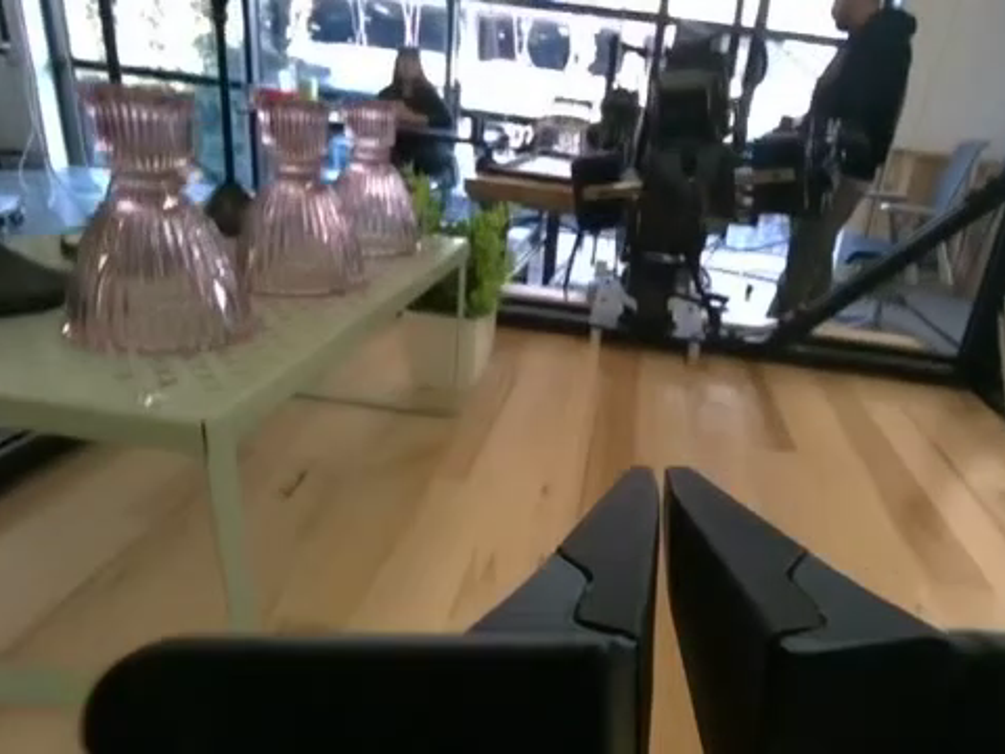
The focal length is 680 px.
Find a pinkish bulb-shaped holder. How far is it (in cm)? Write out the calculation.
Location: (158, 296)
Opposite edges: (156, 352), (176, 93)
Size in pixels = √((176 - 156)² + (352 - 93)²) = 260 px
Real size ≈ 9.6 cm
Distance from the camera = focal length · real size / size in pixels = 680 · 9.6 / 260 = 25.1 cm
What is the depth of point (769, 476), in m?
0.515
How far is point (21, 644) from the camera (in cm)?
29.4
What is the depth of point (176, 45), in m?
3.826
